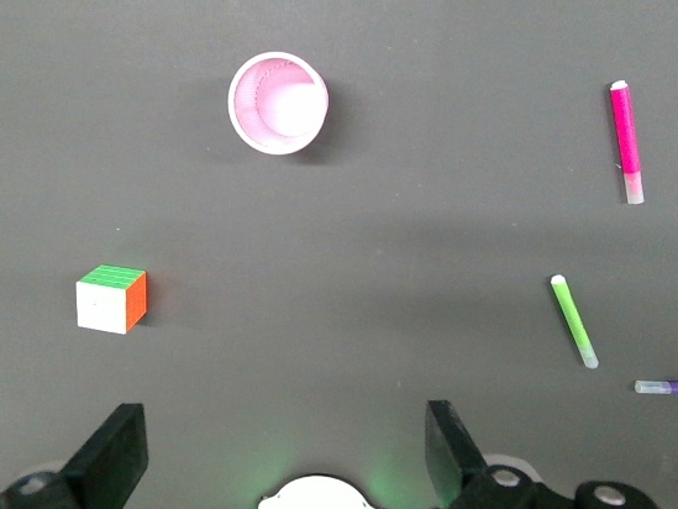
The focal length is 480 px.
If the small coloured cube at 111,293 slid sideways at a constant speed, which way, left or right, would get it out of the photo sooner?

Left

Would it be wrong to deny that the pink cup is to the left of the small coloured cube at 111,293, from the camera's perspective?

No

